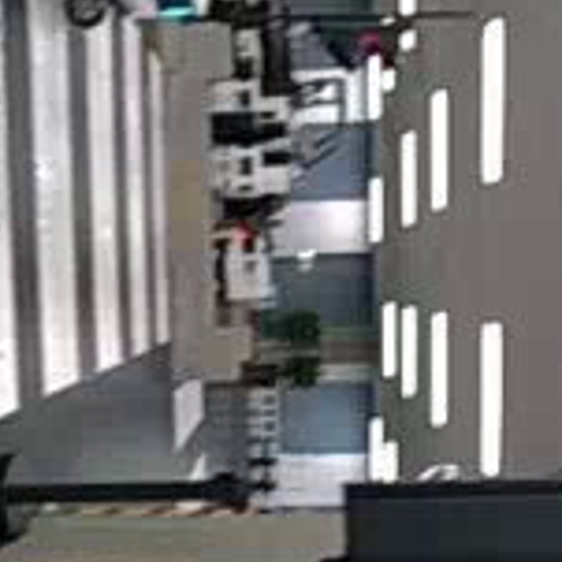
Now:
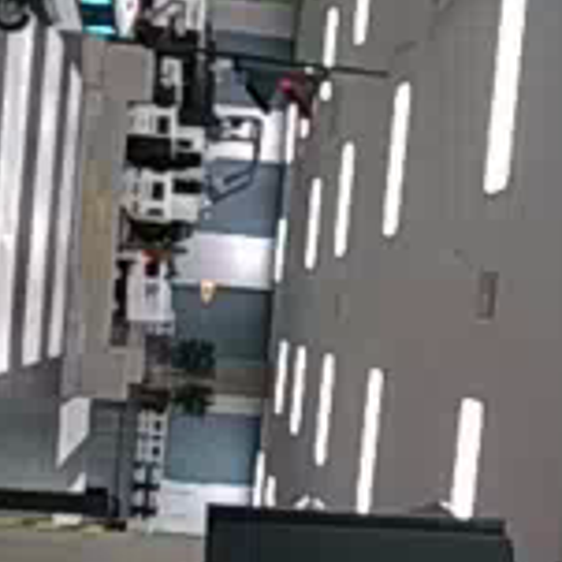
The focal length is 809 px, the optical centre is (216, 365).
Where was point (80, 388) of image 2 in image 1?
[190, 373]
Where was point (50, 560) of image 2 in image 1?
[183, 548]
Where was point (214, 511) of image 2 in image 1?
[351, 490]
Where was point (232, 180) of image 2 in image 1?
[320, 145]
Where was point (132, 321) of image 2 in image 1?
[234, 300]
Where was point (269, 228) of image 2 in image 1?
[361, 190]
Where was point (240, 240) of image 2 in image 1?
[333, 205]
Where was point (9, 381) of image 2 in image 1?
[123, 373]
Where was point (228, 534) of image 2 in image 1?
[369, 512]
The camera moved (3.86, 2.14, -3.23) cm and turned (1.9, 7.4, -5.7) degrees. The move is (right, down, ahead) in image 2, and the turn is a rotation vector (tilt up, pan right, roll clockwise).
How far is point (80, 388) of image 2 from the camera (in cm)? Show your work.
In image 1: (190, 373)
Lens distortion: small
With the camera's turn undone = (190, 373) rotated by (-1.9, -7.4, 5.7) degrees = (82, 392)
Disparity in y = 392 - 388 = 4 px, too small to triangulate
Depth by eye ≈ 726.8 cm
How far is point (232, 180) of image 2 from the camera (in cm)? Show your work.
In image 1: (320, 145)
Lens distortion: small
With the camera's turn undone = (320, 145) rotated by (-1.9, -7.4, 5.7) degrees = (234, 182)
Disparity in x = 234 - 232 = 2 px, too small to triangulate
Depth by eye ≈ 1220.2 cm
